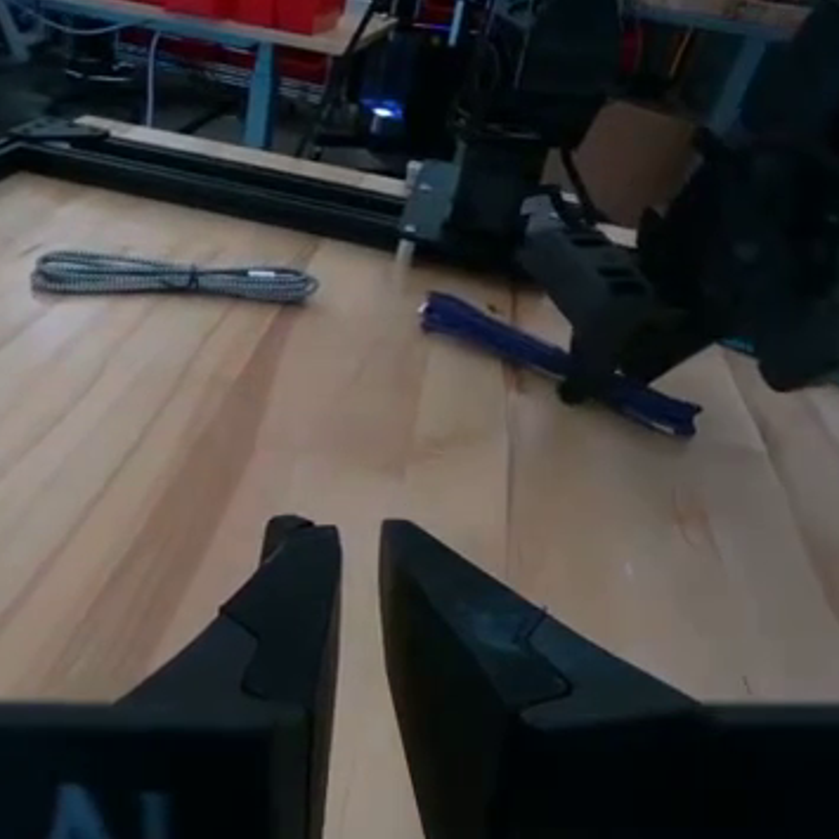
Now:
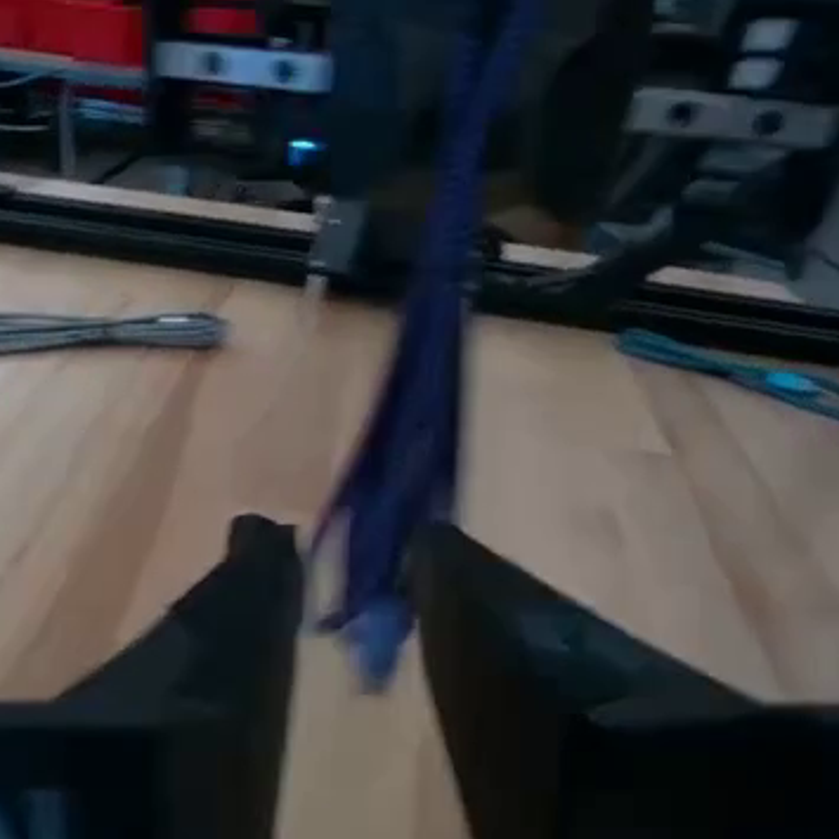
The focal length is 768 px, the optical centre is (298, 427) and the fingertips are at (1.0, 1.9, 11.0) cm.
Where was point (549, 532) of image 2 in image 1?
[628, 519]
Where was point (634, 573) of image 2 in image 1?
[720, 565]
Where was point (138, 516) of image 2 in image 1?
[220, 466]
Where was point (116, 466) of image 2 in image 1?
[200, 414]
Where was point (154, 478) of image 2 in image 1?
[237, 430]
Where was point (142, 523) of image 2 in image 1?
[224, 474]
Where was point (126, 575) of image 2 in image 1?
[206, 524]
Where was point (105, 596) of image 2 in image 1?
[184, 544]
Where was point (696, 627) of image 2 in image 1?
[783, 625]
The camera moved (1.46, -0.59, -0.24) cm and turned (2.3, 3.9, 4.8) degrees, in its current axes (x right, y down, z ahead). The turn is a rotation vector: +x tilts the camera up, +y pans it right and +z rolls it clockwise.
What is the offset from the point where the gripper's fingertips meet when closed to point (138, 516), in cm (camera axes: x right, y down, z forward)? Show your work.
In image 1: (220, 466)
Lens distortion: small
Without the rotation = (220, 466) rotated by (-2.3, -3.9, -4.8) degrees = (171, 506)
Shift in x = 171 - 138 = 33 px
Pixels from centre = 171 - 298 = -127 px
Depth = (focal length * move right - pixels from centre * move ahead) / shift = (768 * 1.46 - (-127) * (-0.24)) / 33 = (1121.28 - 30.48) / 33 = 1090.8 / 33 = 33.1 cm
Right of the camera = (x - centre x) * depth / focal length = (138 - 298) * 33.1 / 768 = -6.9 cm
Down from the camera = (y - centre y) * depth / focal length = (516 - 427) * 33.1 / 768 = 3.8 cm
From the fingertips = (right, down, depth) - fingertips = (-6.9, 3.8, 33.1) - (1.0, 1.9, 11.0) = (-7.9, 1.9, 22.1) cm
Would the fingertips close on that exact spot? no
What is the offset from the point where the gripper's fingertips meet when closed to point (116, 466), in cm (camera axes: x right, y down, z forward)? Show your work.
In image 1: (200, 414)
Lens distortion: small
Without the rotation = (200, 414) rotated by (-2.3, -3.9, -4.8) degrees = (147, 455)
Shift in x = 147 - 116 = 31 px
Pixels from centre = 147 - 298 = -151 px
Depth = (focal length * move right - pixels from centre * move ahead) / shift = (768 * 1.46 - (-151) * (-0.24)) / 31 = (1121.28 - 36.24) / 31 = 1085.04 / 31 = 35.0 cm
Right of the camera = (x - centre x) * depth / focal length = (116 - 298) * 35.0 / 768 = -8.3 cm
Down from the camera = (y - centre y) * depth / focal length = (466 - 427) * 35.0 / 768 = 1.8 cm
From the fingertips = (right, down, depth) - fingertips = (-8.3, 1.8, 35.0) - (1.0, 1.9, 11.0) = (-9.3, -0.1, 24.0) cm
Would the fingertips close on that exact spot? no
